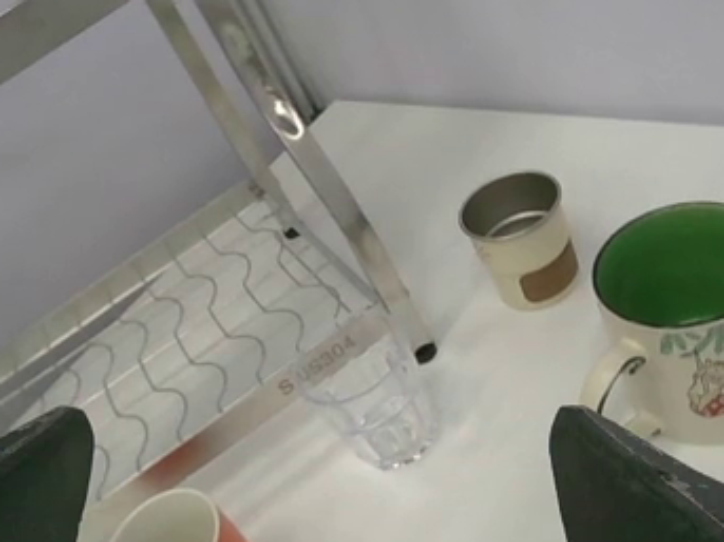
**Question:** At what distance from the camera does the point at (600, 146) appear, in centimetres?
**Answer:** 76.3 cm.

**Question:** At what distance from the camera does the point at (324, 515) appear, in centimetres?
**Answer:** 58.2 cm.

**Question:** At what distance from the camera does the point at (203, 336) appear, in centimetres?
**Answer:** 71.2 cm.

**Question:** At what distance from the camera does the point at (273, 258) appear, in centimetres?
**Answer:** 75.9 cm.

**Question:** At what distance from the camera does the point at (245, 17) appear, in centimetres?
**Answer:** 98.6 cm.

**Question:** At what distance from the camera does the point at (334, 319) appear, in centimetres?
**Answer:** 65.9 cm.

